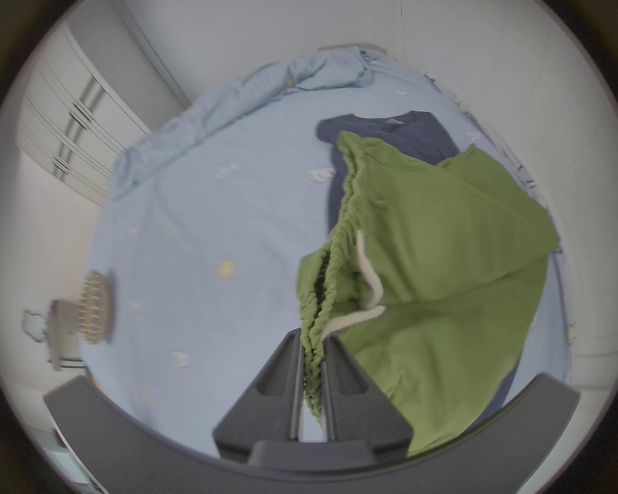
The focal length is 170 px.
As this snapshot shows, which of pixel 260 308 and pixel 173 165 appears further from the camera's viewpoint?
pixel 173 165

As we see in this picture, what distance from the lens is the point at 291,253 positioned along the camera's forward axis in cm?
24.5

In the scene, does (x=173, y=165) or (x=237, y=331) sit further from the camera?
(x=173, y=165)

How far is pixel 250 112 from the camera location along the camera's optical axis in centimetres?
43.4

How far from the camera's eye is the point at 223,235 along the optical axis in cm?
28.4

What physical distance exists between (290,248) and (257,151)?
26.0 centimetres

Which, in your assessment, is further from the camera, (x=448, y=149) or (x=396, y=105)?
(x=396, y=105)

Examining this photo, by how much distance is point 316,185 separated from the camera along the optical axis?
277 mm

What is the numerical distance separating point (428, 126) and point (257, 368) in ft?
1.79

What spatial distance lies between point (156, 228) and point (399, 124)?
641 millimetres

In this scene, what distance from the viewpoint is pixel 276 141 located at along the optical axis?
1.122 feet

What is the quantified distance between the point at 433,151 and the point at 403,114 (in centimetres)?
17.3

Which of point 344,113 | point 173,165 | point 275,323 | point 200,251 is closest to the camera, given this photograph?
point 275,323

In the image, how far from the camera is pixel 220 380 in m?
0.20

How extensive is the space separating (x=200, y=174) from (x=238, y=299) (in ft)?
1.13

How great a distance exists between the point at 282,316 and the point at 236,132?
19.49 inches

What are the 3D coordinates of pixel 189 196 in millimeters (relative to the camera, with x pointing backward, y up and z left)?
(-348, 125, 293)

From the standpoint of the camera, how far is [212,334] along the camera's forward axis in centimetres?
22.9

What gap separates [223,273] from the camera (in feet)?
0.85

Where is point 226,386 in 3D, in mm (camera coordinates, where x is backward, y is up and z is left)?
(-197, -217, 129)

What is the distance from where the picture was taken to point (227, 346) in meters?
0.22

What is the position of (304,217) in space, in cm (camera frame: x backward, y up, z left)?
(-26.1, 4.8, 0.7)

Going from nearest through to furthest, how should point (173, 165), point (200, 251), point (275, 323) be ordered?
point (275, 323) < point (200, 251) < point (173, 165)
